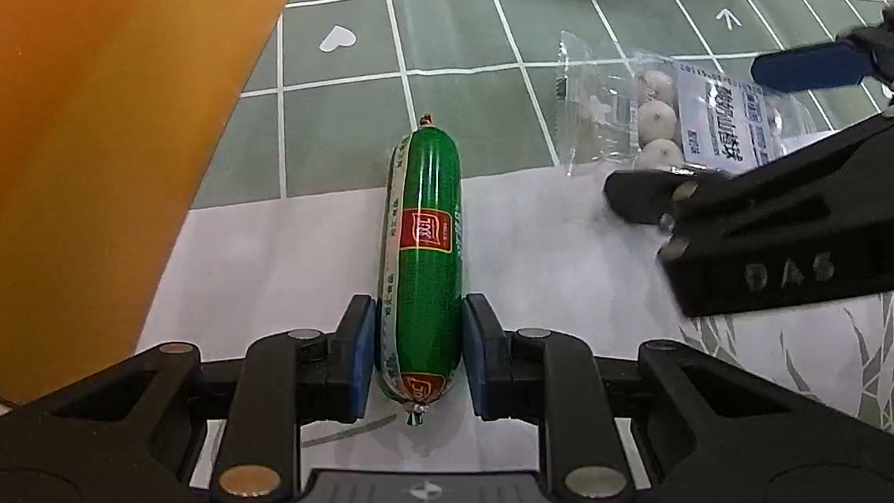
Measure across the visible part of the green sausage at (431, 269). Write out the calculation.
Real span ≈ 2.1 cm
Opposite edges: (381, 269), (461, 270)
Span in pixels = sqrt((461 - 381)^2 + (270 - 269)^2) = 80 px
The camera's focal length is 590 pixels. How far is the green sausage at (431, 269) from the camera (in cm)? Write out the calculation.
Depth = focal length * real span / span in pixels = 590 * 2.1 / 80 = 15.5 cm
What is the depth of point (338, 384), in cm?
9.6
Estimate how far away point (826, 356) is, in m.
0.164
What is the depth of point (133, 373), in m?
0.084
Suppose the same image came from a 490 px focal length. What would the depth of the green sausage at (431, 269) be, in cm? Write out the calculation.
Depth = focal length * real span / span in pixels = 490 * 2.1 / 80 = 12.9 cm
